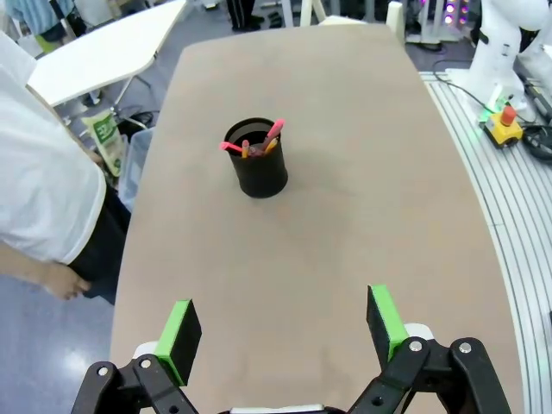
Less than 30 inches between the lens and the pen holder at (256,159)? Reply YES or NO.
YES
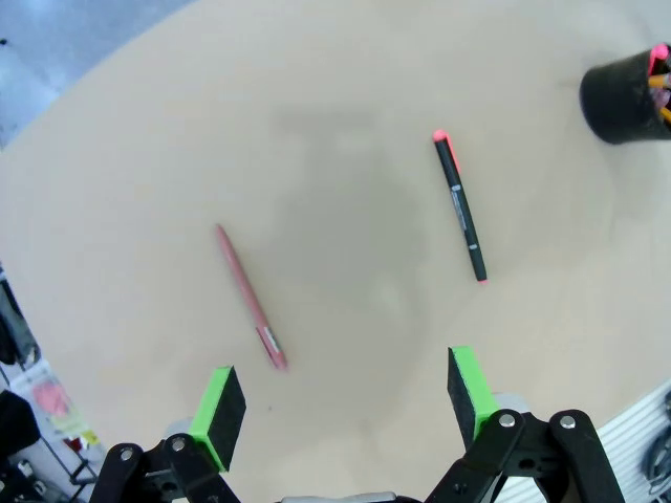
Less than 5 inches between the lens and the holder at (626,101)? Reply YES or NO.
NO
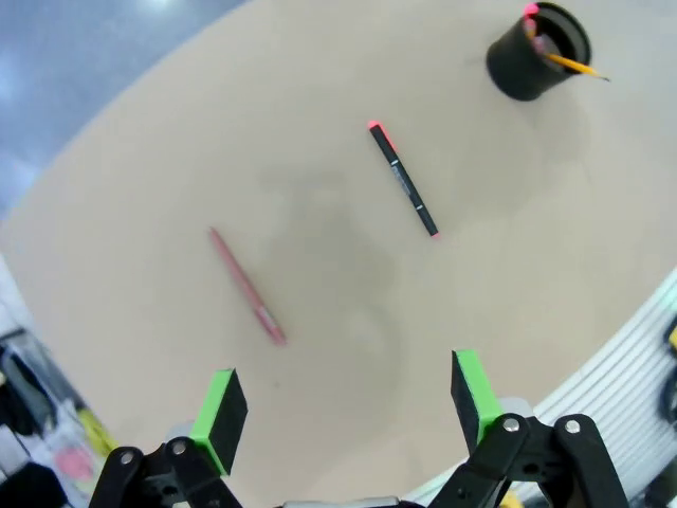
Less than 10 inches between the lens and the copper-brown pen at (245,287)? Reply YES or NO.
NO
